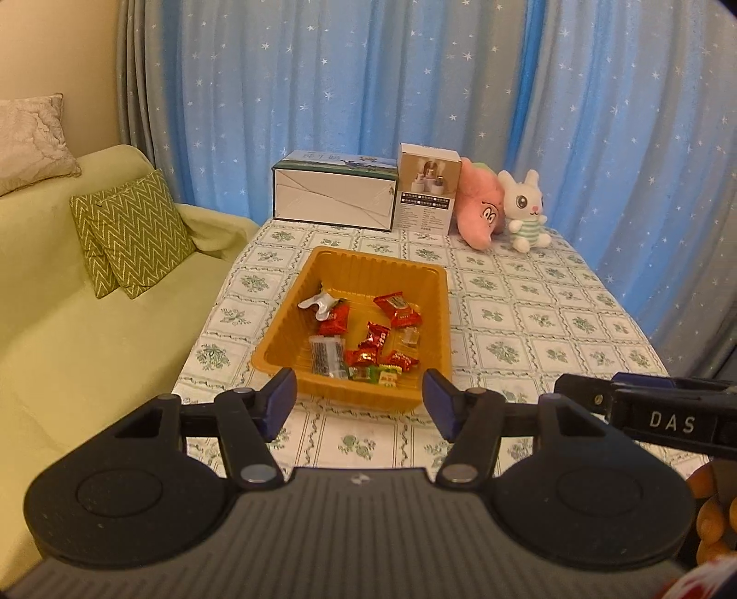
[request] Would shoving the white rabbit plush rightward bring it closer to the middle of the picture?
[reply] no
[request] If the camera were level and pointing due north, would the white rabbit plush be toward the west or east?
[reply] east
